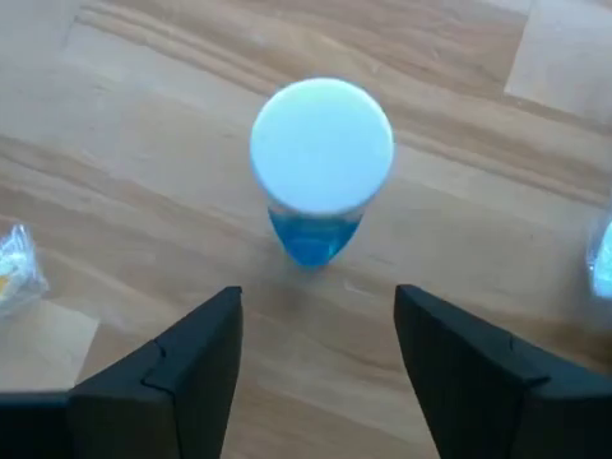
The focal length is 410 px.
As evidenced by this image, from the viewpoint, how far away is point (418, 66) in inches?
6.31

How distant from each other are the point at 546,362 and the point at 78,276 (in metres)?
0.15

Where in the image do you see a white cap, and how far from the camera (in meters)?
(321, 161), 0.064 meters

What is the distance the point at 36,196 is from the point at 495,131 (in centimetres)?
17.7

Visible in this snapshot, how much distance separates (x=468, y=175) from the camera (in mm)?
156

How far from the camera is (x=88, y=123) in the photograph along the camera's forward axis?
0.16 metres

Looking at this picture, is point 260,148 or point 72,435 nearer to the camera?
point 72,435

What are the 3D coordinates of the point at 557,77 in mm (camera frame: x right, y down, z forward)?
(96, -58, 161)

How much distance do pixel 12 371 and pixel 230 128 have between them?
0.396 ft

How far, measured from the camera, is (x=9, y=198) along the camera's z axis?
15.2 cm

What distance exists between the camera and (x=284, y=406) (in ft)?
0.48

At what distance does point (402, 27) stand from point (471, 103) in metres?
0.04

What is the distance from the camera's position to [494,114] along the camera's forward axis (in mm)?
159

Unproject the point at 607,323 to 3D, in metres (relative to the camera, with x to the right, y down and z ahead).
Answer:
(0.107, 0.033, 0.150)

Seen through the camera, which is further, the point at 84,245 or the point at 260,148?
the point at 84,245

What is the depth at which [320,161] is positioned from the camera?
6.4 cm

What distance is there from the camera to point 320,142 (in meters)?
0.06
